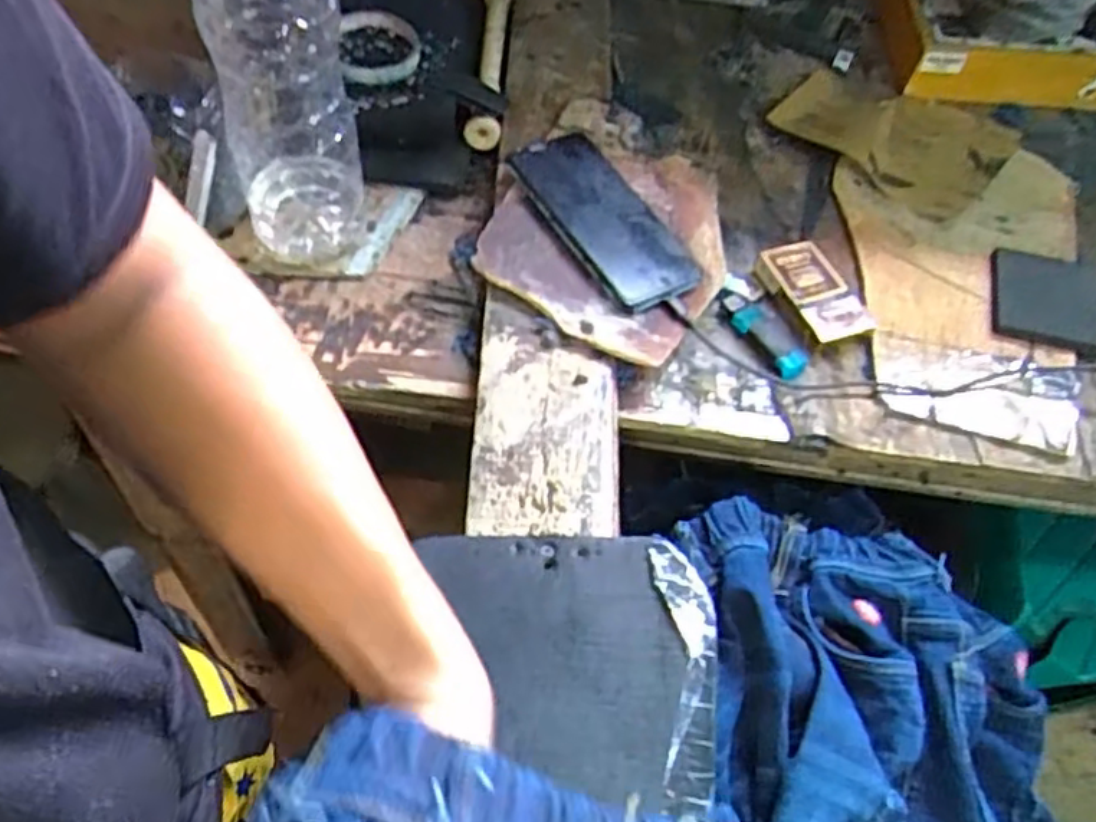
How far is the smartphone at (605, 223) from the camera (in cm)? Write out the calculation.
Opposite edges: (534, 144), (672, 301)
Actual span across the line of sight ≈ 15.9 cm
Apparent span = √((672 - 534)² + (301 - 144)²) = 209 px
Focal length ≈ 850 px
Distance from the camera = focal length · actual span / apparent span = 850 · 15.9 / 209 = 64.7 cm
